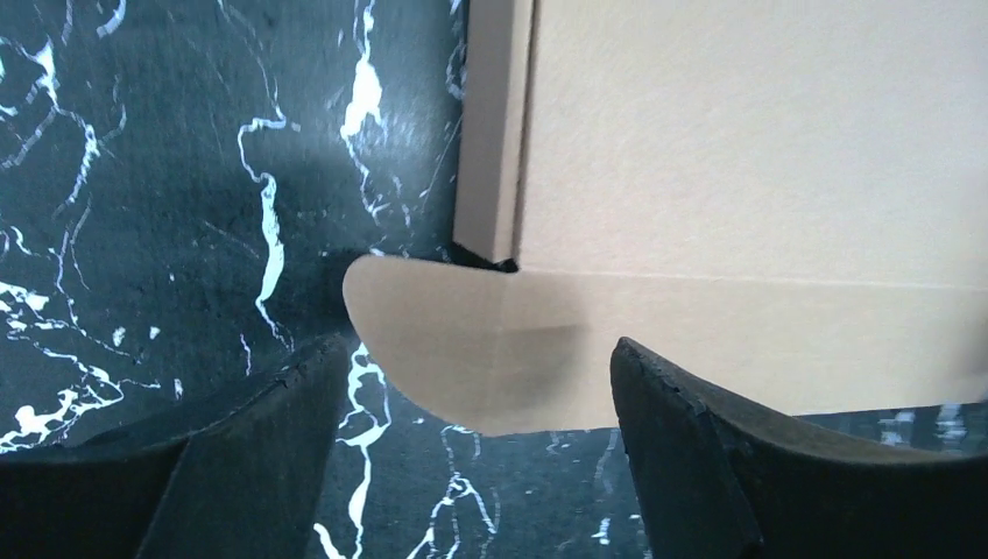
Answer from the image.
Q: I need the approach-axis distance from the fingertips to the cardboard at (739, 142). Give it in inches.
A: 2.4 inches.
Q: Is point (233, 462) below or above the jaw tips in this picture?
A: Below.
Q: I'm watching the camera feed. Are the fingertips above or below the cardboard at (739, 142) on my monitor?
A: Below.
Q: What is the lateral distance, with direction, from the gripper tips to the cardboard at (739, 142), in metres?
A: Right 0.087 metres.
